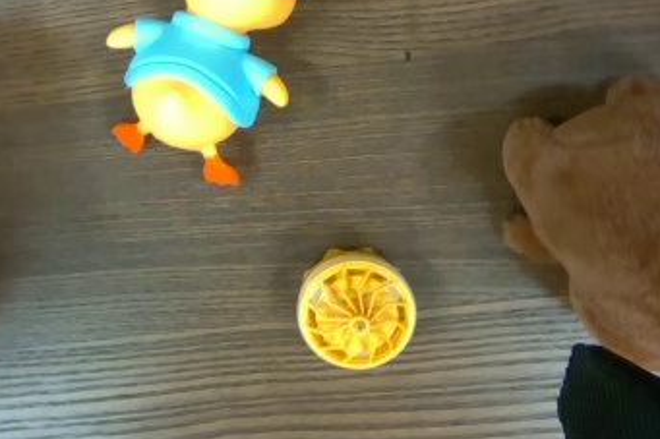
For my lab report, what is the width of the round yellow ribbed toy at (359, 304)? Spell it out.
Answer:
Five centimetres.
